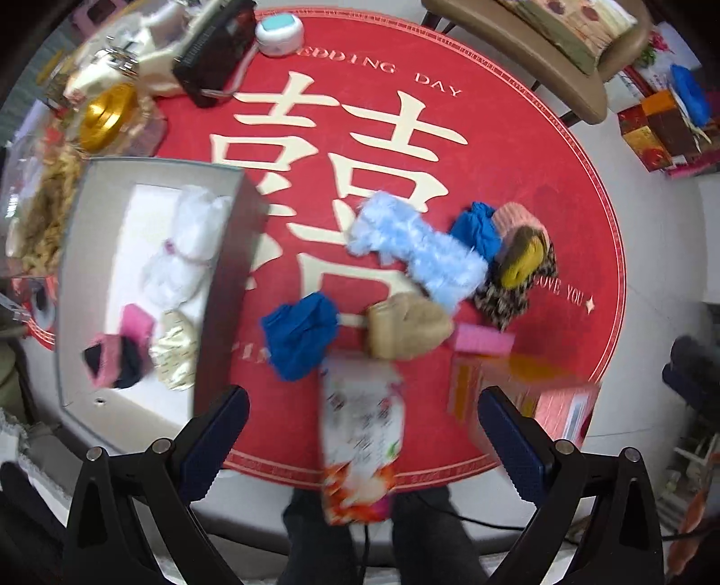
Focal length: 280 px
1. Let me know the depth of the spot at pixel (393, 417).
0.197 m
2. I want to know how far the spot at pixel (169, 211) is from the camera.
0.248 m
3. Quick one: depth of the spot at pixel (312, 352)?
0.236 m
4. Identify whichever of the spot at pixel (578, 256) and the spot at pixel (329, 335) lies farther from the camera.
the spot at pixel (578, 256)
5. Can you tell how far the spot at pixel (246, 159) is from the camera?
0.256 m
6. Using depth, how far is the spot at pixel (312, 352) from the spot at pixel (590, 317)?
0.404 m
